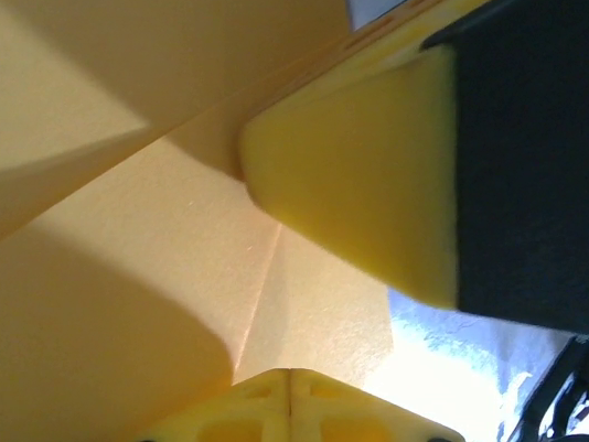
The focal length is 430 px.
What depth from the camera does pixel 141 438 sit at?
6.4cm

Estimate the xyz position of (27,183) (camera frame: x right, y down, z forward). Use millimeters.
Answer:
(-35, -5, 56)

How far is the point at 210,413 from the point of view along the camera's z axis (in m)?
0.071

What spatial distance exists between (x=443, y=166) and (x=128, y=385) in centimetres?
6.3

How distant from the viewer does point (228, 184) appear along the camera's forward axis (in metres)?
0.078

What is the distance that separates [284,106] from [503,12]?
3.1 centimetres

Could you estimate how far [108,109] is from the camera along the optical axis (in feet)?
0.199

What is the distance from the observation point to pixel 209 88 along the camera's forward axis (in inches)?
2.77

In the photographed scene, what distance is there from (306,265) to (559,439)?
30.1 centimetres

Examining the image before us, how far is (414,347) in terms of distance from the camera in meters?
0.147

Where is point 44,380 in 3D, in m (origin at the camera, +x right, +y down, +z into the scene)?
(-0.038, 0.024, 0.064)

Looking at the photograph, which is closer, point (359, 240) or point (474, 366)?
point (359, 240)

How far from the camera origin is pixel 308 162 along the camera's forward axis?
62 mm

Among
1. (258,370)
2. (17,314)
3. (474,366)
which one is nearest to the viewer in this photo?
(17,314)

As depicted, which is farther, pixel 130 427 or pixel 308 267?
pixel 308 267

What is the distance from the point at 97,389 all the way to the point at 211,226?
0.033 metres

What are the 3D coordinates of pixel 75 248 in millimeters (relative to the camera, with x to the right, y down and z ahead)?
(-32, 4, 62)

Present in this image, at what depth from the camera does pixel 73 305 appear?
6.4cm

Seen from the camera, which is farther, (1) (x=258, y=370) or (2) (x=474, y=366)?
(2) (x=474, y=366)

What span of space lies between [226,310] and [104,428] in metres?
0.029

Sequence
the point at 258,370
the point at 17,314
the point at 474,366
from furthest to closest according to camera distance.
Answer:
1. the point at 474,366
2. the point at 258,370
3. the point at 17,314

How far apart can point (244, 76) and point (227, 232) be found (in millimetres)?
28

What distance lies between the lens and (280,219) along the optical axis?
2.90 inches
